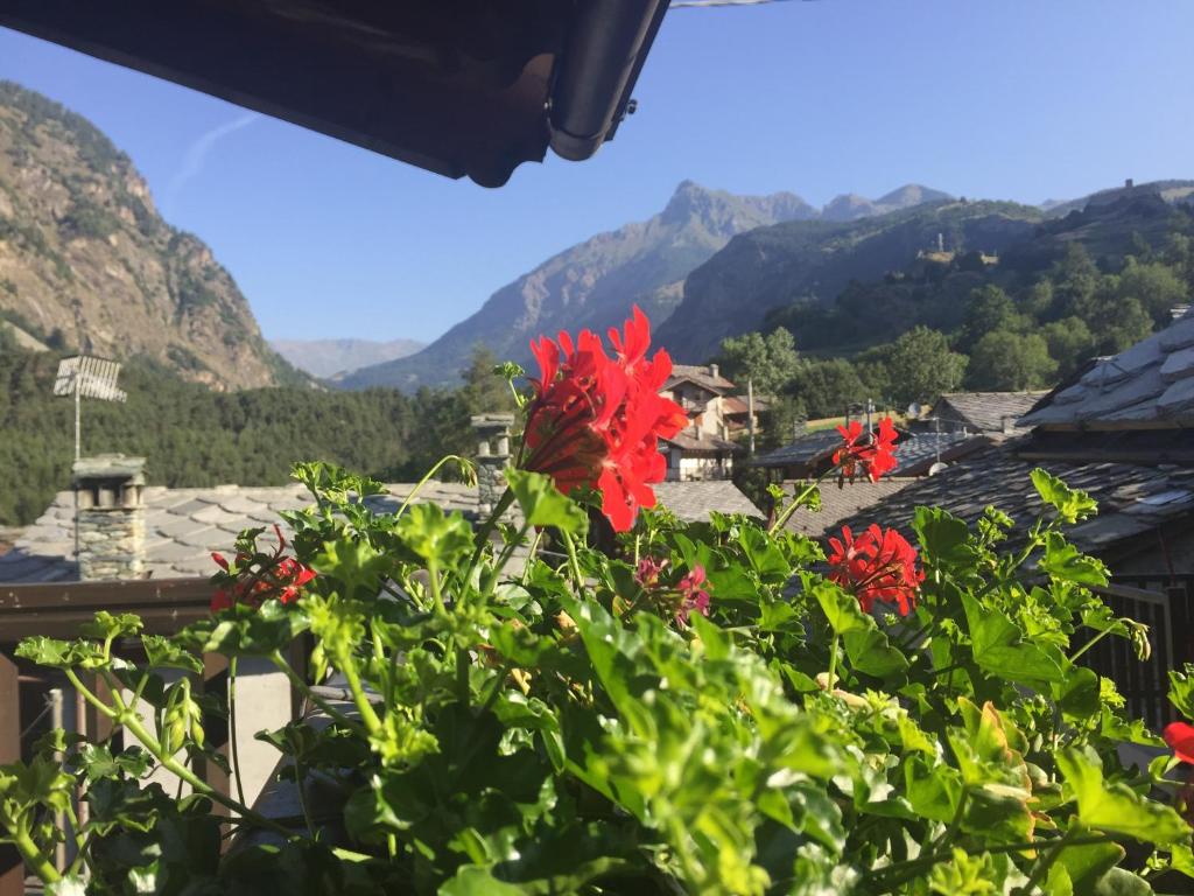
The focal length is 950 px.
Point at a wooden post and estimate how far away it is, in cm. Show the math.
Location: (216, 730)
Edge pixels: (213, 653), (226, 845)
Apparent size = sqrt((226 - 213)**2 + (845 - 653)**2) = 192 px
True size ~ 47.5 cm
Depth = focal length * true size / apparent size = 950 * 47.5 / 192 = 235.0 cm
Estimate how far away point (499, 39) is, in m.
2.348
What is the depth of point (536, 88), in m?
2.448
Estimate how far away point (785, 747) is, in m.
1.908
